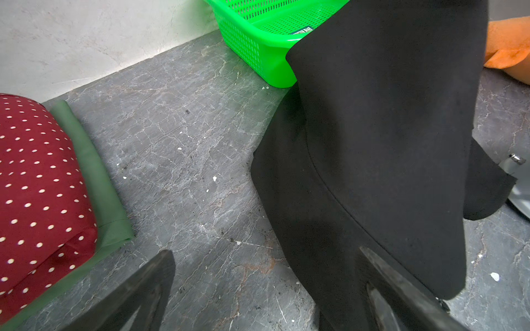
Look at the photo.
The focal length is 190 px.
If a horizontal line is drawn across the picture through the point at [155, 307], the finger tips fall above it.
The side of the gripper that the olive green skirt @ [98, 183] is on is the left.
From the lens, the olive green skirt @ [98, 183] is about 212 millimetres away.
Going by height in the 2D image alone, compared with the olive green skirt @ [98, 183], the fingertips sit lower.
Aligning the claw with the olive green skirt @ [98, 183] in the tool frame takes 191 millimetres left and 32 millimetres down.
